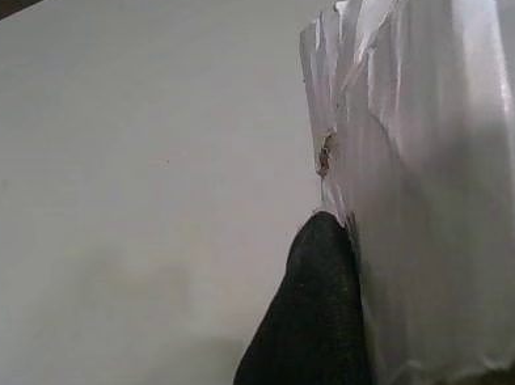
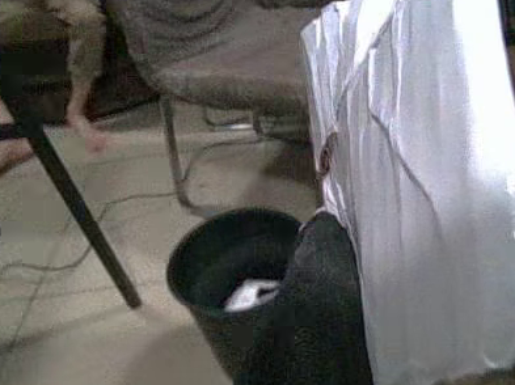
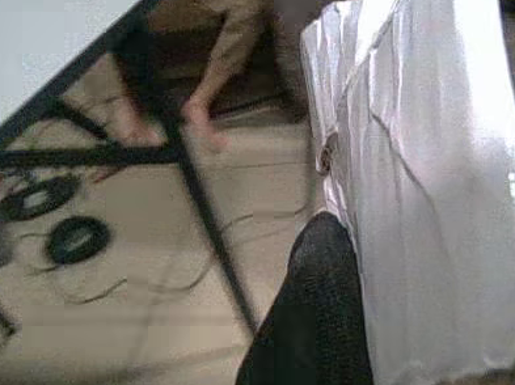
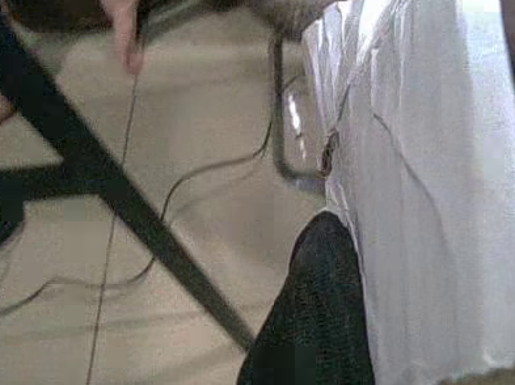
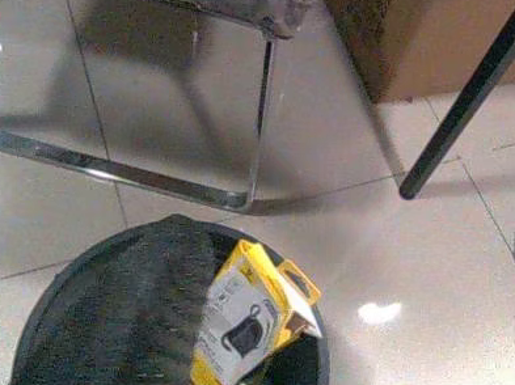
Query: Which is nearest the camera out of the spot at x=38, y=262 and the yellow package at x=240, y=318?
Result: The yellow package at x=240, y=318.
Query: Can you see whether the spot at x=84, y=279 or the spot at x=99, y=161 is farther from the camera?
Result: The spot at x=99, y=161.
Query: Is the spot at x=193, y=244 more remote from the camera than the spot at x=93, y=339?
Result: Yes.
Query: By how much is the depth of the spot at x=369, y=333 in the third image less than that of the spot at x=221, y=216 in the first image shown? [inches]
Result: 5.9 in.
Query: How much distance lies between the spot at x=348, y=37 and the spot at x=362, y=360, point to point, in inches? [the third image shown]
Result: Roughly 2.9 in.
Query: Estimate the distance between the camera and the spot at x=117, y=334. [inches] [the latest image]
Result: Roughly 2.8 in.
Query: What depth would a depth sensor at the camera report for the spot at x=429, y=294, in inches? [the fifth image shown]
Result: Roughly 28.8 in.
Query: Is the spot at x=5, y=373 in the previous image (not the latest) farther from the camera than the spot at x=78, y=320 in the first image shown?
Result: Yes.
